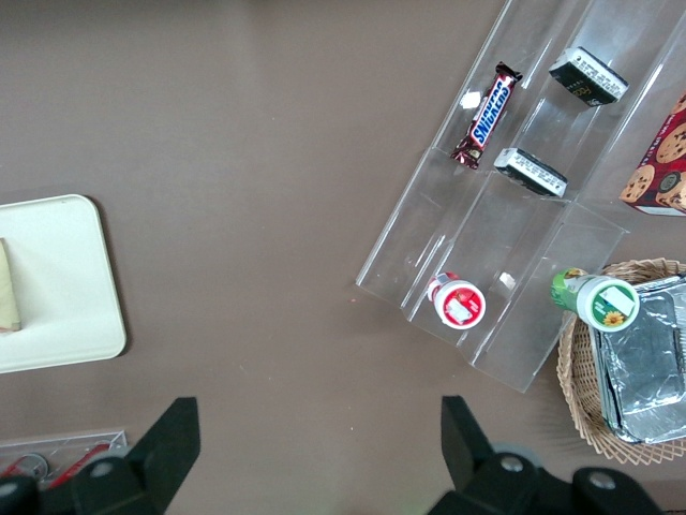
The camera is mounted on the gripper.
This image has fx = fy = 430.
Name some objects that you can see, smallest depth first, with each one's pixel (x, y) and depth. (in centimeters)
1. green white plastic bottle: [608, 304], 39.4 cm
2. red white plastic bottle: [458, 303], 42.7 cm
3. small black box: [518, 164], 47.4 cm
4. brown chocolate bar: [471, 148], 52.5 cm
5. clear plastic tray: [504, 238], 61.6 cm

